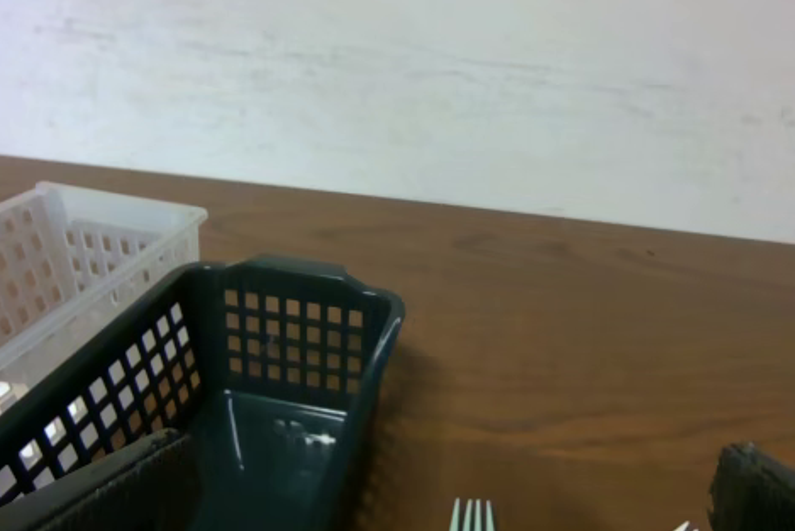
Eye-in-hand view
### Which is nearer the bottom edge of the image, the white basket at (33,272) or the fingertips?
the fingertips

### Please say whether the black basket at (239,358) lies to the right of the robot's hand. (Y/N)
N

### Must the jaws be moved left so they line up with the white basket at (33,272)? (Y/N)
Y

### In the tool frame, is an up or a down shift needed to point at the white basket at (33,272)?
down

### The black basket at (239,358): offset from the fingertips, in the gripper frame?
12.8 cm left, 10.9 cm down and 20.7 cm forward

